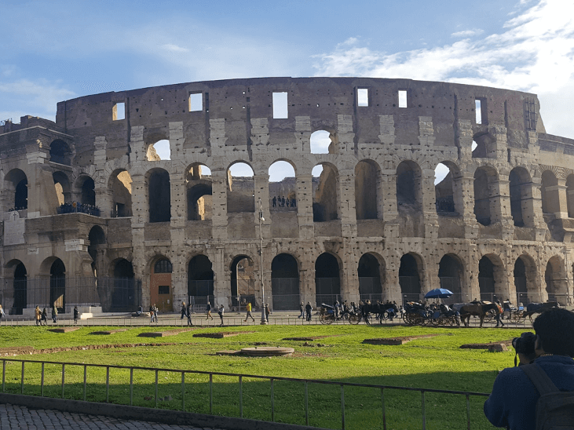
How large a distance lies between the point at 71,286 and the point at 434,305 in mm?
19487

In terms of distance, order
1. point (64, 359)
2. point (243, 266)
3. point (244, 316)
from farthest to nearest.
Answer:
point (243, 266) > point (244, 316) > point (64, 359)

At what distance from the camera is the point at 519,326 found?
85.8ft

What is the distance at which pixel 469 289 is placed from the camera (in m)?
38.7

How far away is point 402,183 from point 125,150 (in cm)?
1811

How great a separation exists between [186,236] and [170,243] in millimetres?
1030

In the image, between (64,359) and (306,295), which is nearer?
(64,359)

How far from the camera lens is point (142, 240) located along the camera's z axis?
37155 mm

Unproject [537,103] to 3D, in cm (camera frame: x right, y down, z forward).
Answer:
(1589, -710, 4342)

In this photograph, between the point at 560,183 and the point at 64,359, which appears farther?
the point at 560,183

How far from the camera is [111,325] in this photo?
86.7 feet

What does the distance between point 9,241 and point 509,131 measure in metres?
31.6

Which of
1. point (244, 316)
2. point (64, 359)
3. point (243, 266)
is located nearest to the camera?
point (64, 359)

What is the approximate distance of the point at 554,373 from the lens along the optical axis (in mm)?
3079

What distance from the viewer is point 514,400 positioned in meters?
3.17

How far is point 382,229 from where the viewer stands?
37829mm

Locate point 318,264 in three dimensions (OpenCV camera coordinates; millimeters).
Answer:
(1910, 3073, 40445)

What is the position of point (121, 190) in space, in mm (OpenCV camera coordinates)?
(-10906, -1640, 41274)

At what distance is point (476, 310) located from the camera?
2516 centimetres

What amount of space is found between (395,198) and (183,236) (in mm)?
12599

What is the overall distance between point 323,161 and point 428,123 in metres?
6.78

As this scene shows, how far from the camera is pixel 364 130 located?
3856 centimetres

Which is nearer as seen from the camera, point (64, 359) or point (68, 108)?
point (64, 359)
